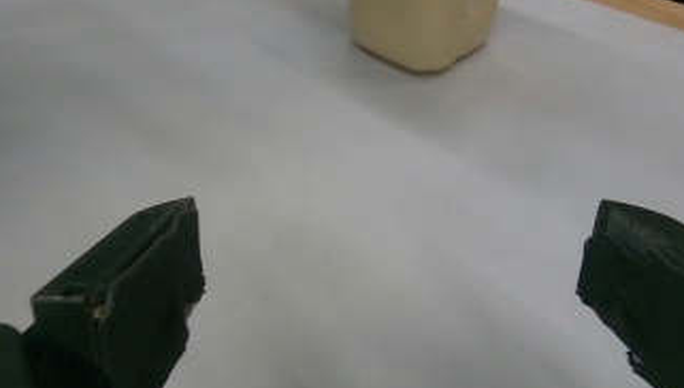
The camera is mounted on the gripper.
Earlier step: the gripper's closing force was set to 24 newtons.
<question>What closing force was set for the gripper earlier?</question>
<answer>The closing force was set to 24 newtons.</answer>
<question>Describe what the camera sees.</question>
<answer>Two dark gripper fingers reach in from the lower left and lower right over a mostly empty, pale surface. At the top, a cream-coloured object with rounded corners is only partly in view. A strip of light brown shows in the upper right corner.</answer>
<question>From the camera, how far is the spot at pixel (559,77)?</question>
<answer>12 inches.</answer>
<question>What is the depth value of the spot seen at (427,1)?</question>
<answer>10 inches.</answer>
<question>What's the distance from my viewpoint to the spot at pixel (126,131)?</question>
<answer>11 inches.</answer>
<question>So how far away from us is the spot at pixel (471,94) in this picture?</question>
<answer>11 inches.</answer>
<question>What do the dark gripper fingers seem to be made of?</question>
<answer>They seem to be made of a dark, worn rubber or plastic-like material with ragged edges.</answer>
